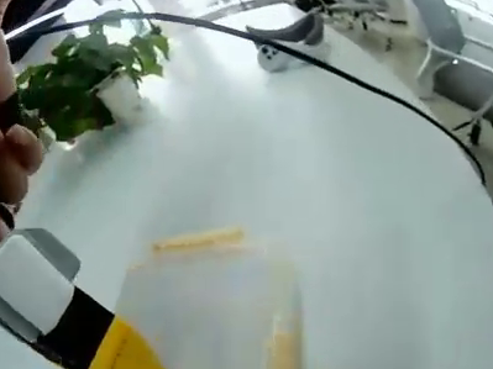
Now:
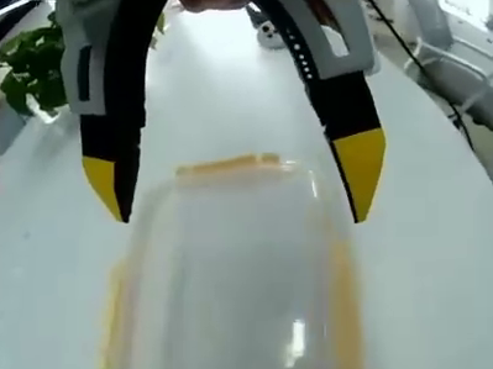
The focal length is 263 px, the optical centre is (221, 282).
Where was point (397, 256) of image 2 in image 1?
[378, 309]
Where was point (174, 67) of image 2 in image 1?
[186, 94]
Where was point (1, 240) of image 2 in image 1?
hidden
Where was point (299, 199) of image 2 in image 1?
[285, 249]
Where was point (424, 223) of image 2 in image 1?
[414, 271]
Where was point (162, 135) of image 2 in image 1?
[168, 174]
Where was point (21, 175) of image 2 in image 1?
[47, 202]
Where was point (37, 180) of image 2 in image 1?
[60, 210]
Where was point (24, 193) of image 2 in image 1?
[49, 221]
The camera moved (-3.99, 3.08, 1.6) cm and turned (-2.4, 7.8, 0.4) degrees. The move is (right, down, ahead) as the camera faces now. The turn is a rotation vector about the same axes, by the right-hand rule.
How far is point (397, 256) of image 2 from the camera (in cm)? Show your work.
In image 1: (378, 309)
Lens distortion: too large to triangulate
Depth ≈ 16.0 cm
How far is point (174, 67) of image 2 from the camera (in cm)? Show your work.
In image 1: (186, 94)
Lens distortion: too large to triangulate
Depth ≈ 40.1 cm
